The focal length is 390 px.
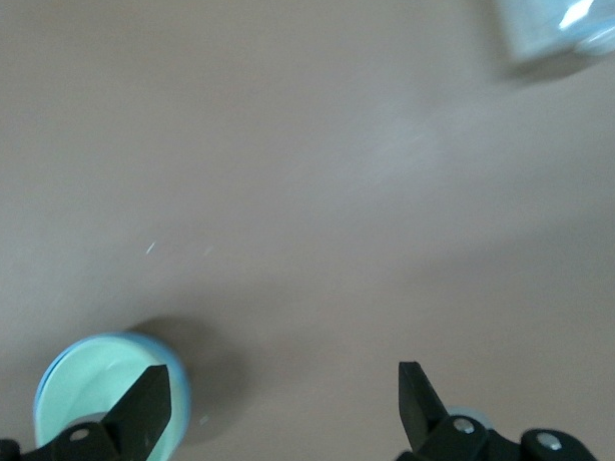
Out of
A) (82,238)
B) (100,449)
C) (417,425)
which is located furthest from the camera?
(82,238)

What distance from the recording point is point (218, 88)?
38.8 cm

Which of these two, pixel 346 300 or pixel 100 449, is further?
pixel 346 300

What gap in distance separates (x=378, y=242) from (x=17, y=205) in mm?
362

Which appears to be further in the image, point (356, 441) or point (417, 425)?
point (356, 441)

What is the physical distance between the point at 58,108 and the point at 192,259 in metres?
0.20

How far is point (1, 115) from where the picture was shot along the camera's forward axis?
0.38 metres

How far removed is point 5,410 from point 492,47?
613 millimetres

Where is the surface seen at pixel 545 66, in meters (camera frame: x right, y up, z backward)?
(0.250, 0.172, -0.400)

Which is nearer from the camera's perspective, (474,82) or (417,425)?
(417,425)

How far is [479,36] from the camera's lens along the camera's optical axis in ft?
1.30

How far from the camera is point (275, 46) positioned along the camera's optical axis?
0.39 metres

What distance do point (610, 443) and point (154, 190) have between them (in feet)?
1.76

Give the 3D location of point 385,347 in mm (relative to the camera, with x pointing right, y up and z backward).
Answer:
(80, -120, -396)

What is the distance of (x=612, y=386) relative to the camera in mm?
401

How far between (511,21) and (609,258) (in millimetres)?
268

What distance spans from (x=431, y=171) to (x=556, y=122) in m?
0.14

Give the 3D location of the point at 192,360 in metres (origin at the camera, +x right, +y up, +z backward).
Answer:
(-0.115, -0.131, -0.390)

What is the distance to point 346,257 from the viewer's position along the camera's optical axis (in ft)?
1.29

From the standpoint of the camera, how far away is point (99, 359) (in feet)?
1.14

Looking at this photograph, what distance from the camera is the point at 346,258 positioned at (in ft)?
1.29

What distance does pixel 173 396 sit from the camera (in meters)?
0.34

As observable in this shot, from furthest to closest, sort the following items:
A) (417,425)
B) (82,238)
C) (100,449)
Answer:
1. (82,238)
2. (417,425)
3. (100,449)
